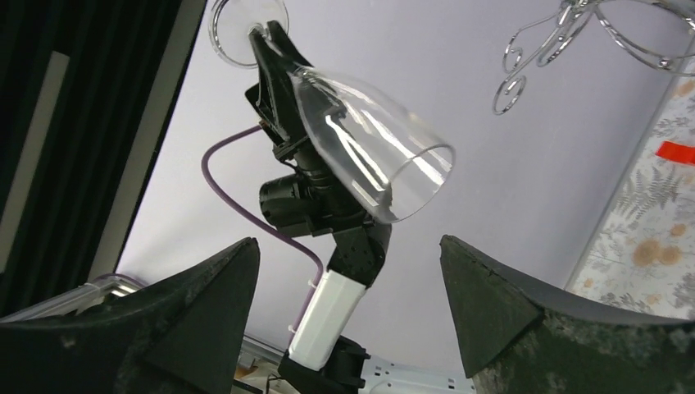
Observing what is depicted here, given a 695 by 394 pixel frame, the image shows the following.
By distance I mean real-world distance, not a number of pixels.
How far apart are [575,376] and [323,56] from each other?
0.786 metres

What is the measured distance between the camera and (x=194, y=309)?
0.090 metres

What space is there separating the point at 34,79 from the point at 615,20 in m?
2.121

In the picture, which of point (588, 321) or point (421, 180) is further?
point (421, 180)

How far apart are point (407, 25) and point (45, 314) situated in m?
0.910

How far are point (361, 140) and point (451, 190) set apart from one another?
61.7 centimetres

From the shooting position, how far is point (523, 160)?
751 millimetres

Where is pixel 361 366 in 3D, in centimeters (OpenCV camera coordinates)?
(1.5, 24.3, 52.0)

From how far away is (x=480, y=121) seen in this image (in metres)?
0.750

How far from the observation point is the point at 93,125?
1.968 meters

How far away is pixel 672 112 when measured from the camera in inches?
23.77

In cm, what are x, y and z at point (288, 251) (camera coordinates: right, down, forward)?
(-14.3, 11.6, 81.8)

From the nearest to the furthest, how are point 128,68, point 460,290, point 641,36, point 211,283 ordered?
point 211,283 < point 460,290 < point 641,36 < point 128,68

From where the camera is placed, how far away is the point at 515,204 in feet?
2.502

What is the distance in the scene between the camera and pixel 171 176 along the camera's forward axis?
0.823 metres

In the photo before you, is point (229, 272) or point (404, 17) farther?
point (404, 17)

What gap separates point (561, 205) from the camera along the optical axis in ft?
2.473

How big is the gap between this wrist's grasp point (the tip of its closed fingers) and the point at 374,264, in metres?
0.260

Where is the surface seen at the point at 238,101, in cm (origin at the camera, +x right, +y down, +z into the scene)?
(-25.0, -22.2, 78.9)

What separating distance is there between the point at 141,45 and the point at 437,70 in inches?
81.53

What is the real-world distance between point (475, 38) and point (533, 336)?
783 millimetres

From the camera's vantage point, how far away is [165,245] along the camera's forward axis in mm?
843

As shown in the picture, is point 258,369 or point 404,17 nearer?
point 404,17

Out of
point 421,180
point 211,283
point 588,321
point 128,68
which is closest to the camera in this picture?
point 588,321

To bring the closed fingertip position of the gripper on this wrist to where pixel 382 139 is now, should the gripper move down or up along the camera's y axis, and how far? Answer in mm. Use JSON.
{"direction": "up", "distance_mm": 51}

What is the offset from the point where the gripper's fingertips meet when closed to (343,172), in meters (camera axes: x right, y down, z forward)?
(-0.003, -0.034, 0.052)

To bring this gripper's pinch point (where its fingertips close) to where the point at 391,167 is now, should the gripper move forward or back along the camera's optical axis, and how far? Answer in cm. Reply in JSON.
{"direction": "forward", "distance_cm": 3.1}
